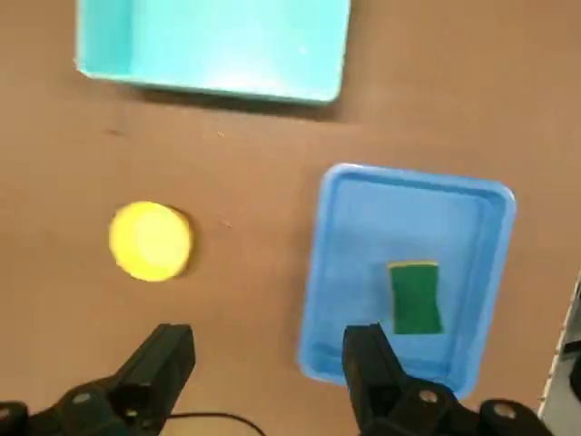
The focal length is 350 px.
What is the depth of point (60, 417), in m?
0.08
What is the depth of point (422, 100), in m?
0.48
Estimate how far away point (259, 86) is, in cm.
50.3
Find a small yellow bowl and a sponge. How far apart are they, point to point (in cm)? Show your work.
Small yellow bowl: at (150, 235), depth ≈ 54.5 cm
Sponge: at (414, 279), depth ≈ 50.3 cm
Offset across the image ≈ 40.1 cm
Depth offset = 54.5 - 50.3 = 4.2 cm
Distance = √(offset across the image² + depth offset²) = √(40.1² + 4.2²) = 40.3 cm
